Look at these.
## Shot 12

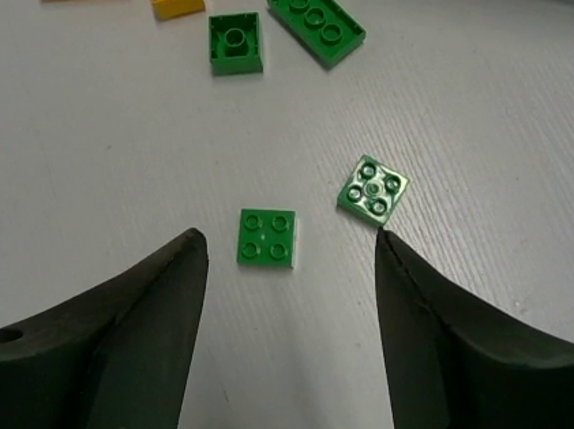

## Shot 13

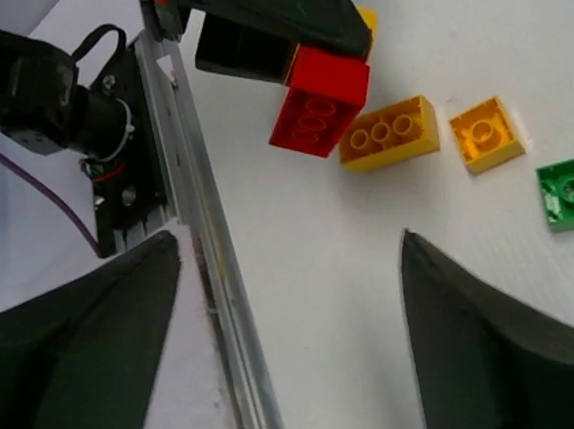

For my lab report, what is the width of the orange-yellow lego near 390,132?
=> Looks like 3.7 centimeters.
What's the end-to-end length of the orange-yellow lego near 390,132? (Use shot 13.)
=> Around 6.8 centimeters long.
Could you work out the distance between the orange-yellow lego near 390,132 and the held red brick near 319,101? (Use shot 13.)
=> Best guess: 13.3 centimeters.
